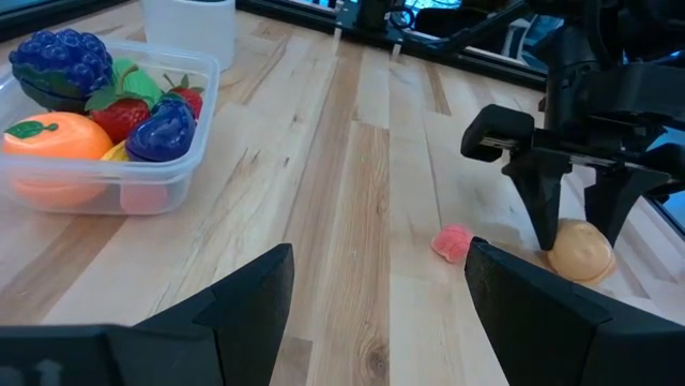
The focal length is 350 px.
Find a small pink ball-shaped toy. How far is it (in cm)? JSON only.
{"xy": [451, 245], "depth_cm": 25.5}
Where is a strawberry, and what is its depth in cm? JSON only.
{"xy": [196, 100], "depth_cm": 26.2}
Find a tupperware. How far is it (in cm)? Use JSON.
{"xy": [62, 186], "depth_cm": 18.9}
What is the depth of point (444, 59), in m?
0.630
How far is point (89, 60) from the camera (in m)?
0.221
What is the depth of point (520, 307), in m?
0.078
